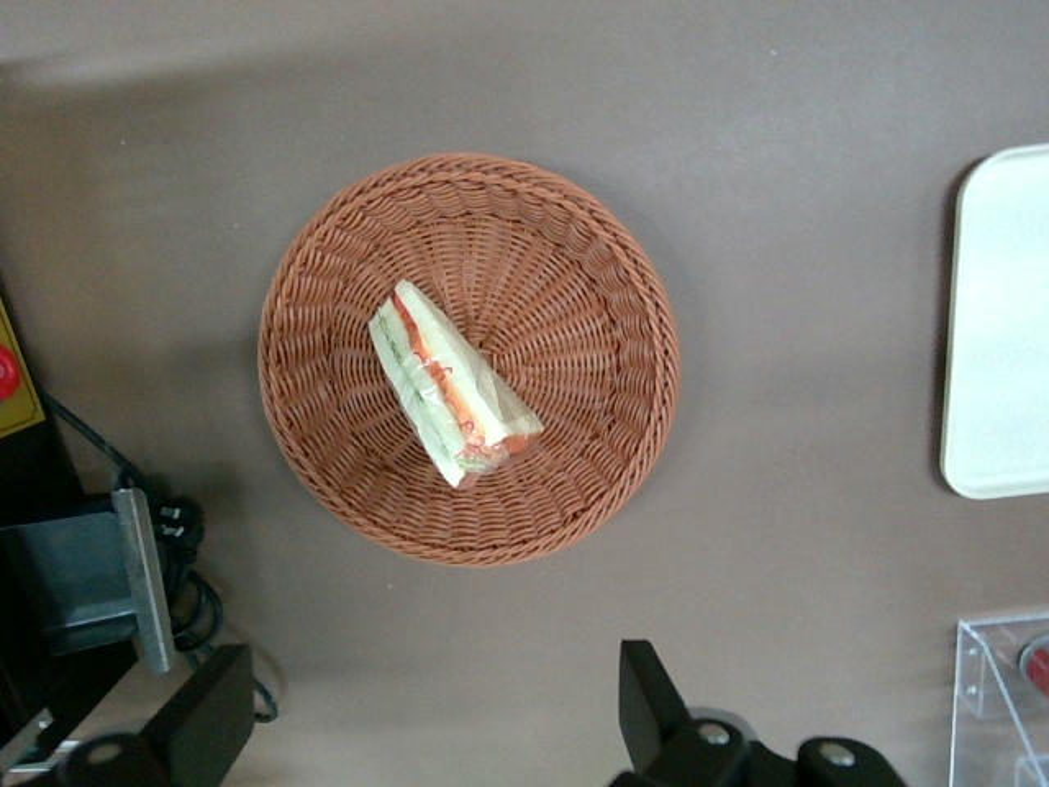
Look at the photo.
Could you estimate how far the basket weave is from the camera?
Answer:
0.459m
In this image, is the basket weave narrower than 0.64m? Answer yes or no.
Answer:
yes
